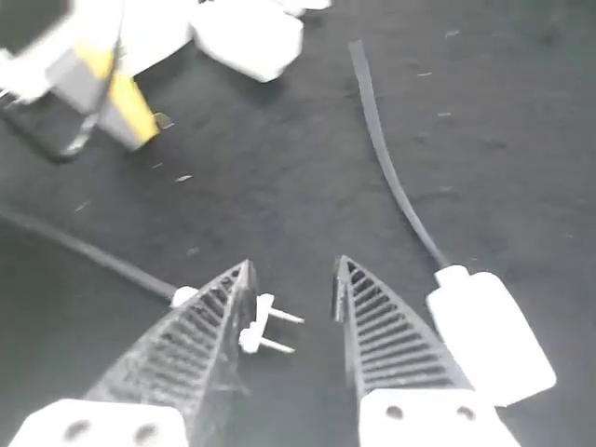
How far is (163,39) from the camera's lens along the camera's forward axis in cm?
22.1

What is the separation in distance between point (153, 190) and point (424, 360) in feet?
0.497

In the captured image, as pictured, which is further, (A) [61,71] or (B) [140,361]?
(A) [61,71]

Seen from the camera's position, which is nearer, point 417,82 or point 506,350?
point 506,350

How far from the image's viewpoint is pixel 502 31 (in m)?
0.260

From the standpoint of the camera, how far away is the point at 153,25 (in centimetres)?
21.0

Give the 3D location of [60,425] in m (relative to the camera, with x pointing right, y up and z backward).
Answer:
(-0.039, -0.035, -0.072)

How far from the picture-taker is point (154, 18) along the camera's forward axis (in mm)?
208

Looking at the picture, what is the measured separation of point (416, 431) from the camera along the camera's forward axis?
2.91 inches

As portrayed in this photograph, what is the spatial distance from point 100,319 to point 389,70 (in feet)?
0.641

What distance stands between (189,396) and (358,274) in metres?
0.060

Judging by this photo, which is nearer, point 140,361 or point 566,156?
point 140,361

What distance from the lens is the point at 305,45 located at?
240mm

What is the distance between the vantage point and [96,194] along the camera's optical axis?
198mm

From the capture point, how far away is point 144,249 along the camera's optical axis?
19.1 centimetres

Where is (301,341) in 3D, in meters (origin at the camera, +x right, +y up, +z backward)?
(0.004, -0.054, -0.183)

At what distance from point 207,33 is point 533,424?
238mm
